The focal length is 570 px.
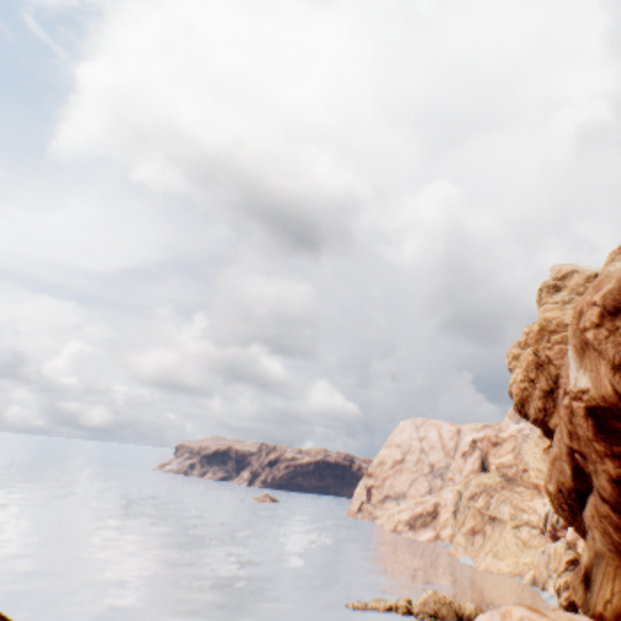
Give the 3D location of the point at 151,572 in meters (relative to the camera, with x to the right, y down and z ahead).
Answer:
(-19.19, 31.86, 79.99)

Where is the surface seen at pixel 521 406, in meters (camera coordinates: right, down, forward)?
(23.08, 9.80, 60.95)

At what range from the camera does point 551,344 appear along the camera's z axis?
57.2 metres

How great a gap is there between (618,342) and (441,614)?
62.7 metres

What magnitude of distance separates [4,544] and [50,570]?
54.3 feet

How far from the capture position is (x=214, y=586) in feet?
249

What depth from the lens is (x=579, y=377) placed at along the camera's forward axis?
18.3 m

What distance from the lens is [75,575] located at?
75.2 meters

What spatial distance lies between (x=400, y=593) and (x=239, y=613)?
81.9ft

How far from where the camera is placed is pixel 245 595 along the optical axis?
73039 millimetres

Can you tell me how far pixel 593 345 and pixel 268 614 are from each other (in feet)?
192

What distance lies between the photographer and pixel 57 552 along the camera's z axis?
283 ft

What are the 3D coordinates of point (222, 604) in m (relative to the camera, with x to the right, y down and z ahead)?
(-8.87, 31.01, 68.68)

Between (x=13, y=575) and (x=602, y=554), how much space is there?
233 feet

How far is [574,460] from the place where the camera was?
67.4 ft

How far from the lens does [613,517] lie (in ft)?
62.0

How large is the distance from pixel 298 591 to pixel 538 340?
43832mm

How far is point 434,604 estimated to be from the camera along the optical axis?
70294mm
